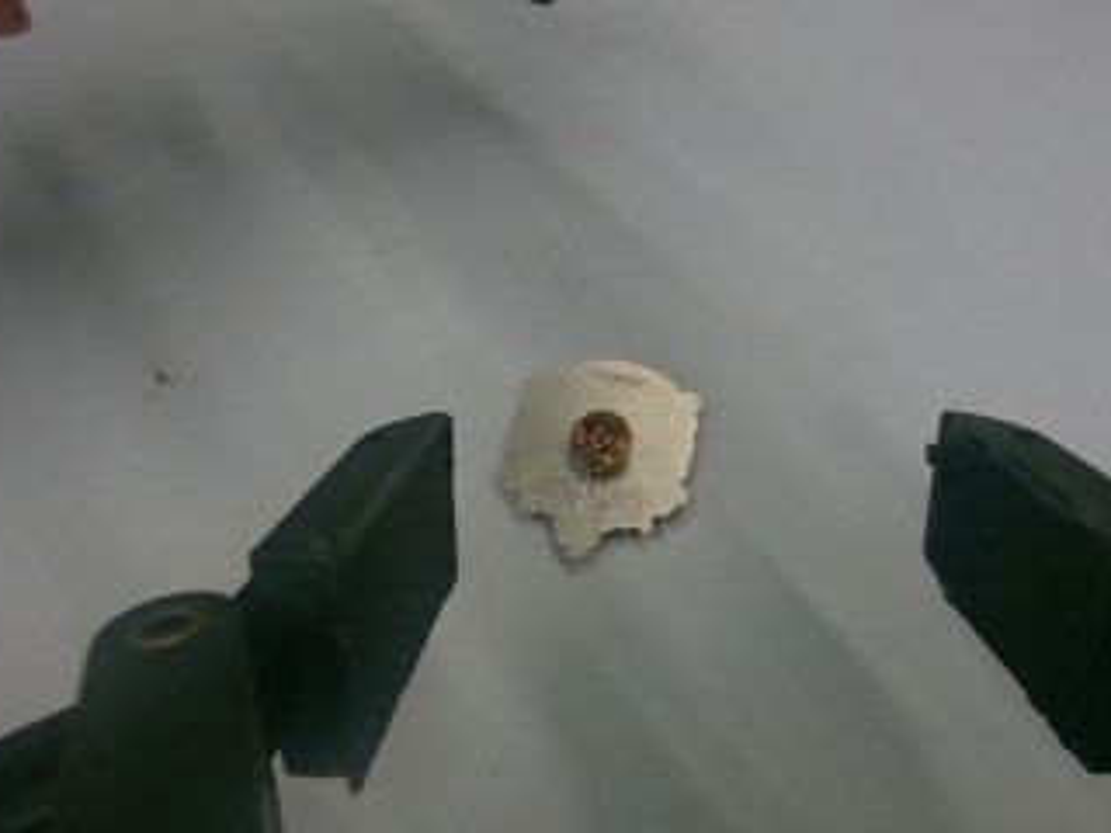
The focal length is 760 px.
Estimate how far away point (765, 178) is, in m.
0.18
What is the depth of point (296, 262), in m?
0.17
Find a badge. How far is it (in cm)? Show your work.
Location: (598, 456)
Endpoints: (516, 434), (682, 485)
Apparent span = √((682 − 516)² + (485 − 434)²) = 174 px
Real span ≈ 3.2 cm
Distance = focal length × real span ÷ apparent span = 760 × 3.2 ÷ 174 = 14.0 cm
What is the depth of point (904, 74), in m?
0.20
